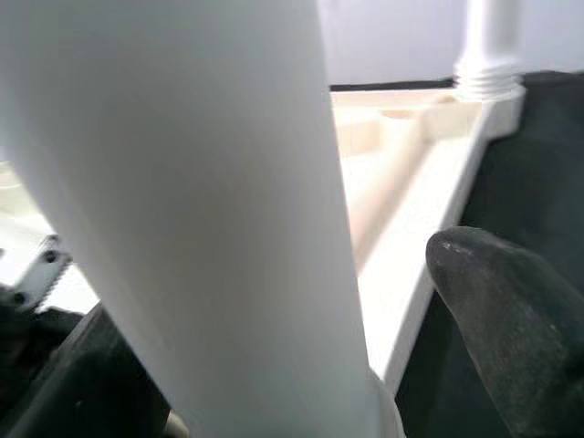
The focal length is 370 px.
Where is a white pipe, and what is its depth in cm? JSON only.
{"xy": [167, 125], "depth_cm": 4.6}
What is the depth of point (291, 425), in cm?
6.2
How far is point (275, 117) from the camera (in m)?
0.049
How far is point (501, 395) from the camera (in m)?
0.068
